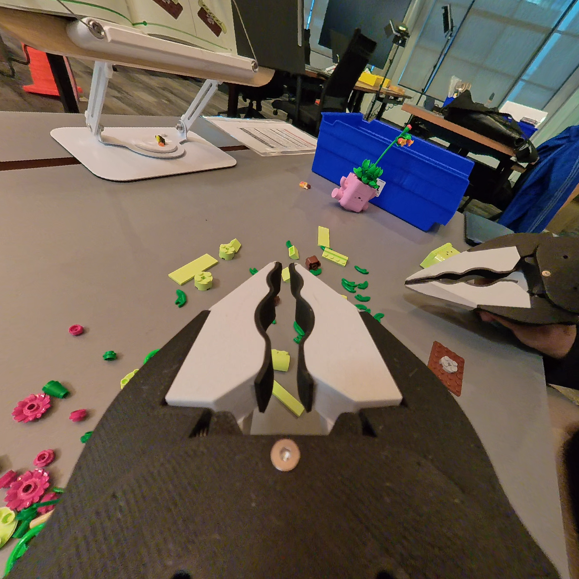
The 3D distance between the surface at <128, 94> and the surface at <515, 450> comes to 374.1 centimeters.
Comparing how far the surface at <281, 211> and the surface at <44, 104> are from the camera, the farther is the surface at <44, 104>.
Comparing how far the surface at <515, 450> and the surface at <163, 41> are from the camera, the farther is the surface at <163, 41>.
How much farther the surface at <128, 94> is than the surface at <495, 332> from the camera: 226.8 centimeters.
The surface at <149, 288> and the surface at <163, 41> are 24.7 centimeters apart.
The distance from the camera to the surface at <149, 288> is 21.3 centimeters.
